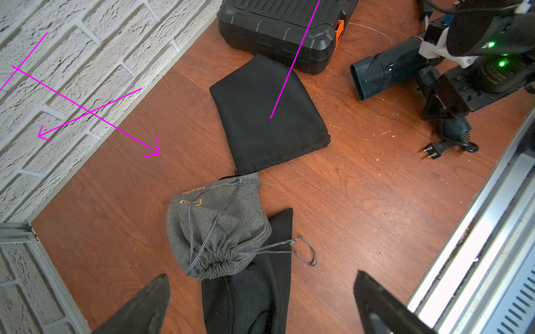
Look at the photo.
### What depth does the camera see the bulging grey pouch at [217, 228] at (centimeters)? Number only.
23.4

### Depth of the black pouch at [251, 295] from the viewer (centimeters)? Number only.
27.9

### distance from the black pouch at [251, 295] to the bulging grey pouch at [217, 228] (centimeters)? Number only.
12.1

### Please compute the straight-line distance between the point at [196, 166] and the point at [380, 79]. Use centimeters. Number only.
41.3

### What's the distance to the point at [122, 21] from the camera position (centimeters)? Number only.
42.2

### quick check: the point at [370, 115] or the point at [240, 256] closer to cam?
point at [240, 256]

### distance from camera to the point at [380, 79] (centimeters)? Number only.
35.7

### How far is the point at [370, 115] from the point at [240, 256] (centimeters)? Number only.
36.7

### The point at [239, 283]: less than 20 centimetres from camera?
no

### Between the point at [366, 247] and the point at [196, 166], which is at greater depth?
point at [196, 166]

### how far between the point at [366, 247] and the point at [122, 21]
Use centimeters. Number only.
67.7

